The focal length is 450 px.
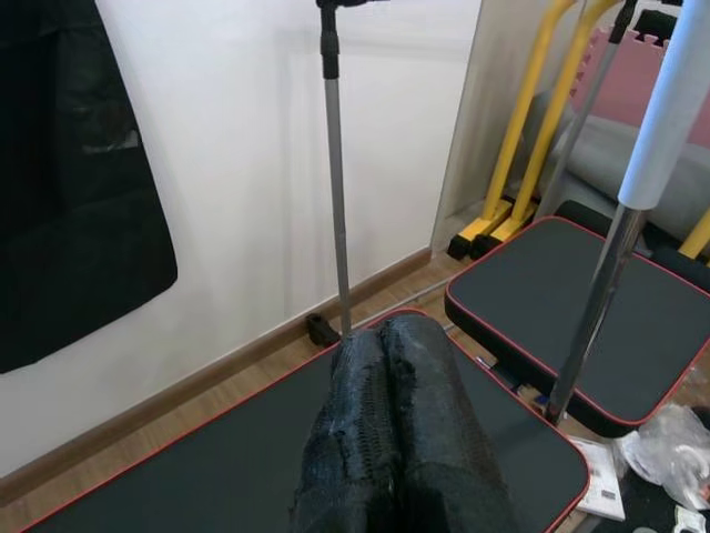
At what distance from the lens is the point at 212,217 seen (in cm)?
72.2

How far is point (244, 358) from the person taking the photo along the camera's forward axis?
3.253 feet

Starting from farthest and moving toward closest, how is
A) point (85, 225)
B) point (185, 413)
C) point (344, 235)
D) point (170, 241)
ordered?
1. point (185, 413)
2. point (344, 235)
3. point (170, 241)
4. point (85, 225)

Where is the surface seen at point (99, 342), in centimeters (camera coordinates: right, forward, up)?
(-42.8, 70.7, -12.4)

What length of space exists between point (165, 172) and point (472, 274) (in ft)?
1.446

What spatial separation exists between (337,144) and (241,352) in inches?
20.80

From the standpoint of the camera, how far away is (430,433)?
0.211 ft

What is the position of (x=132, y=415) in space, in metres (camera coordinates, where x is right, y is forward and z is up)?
(-0.458, 0.864, -0.295)

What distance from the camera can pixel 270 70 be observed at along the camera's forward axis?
25.70 inches

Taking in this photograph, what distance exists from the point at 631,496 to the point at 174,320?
2.917ft

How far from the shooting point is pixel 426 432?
6.5 cm

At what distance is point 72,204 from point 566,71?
1.066 metres

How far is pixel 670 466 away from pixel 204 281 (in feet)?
2.974

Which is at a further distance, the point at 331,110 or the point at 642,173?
the point at 331,110

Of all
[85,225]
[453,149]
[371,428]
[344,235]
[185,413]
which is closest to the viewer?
[371,428]

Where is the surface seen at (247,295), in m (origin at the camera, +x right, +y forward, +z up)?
(-0.236, 0.892, -0.062)

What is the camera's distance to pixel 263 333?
3.298ft

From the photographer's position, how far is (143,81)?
1.741 feet

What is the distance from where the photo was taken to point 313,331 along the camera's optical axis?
1055 mm

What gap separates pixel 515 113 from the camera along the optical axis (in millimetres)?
1136

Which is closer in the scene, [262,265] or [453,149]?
[262,265]

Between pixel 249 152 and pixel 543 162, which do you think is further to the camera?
pixel 543 162

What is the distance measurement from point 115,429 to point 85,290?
0.412 metres
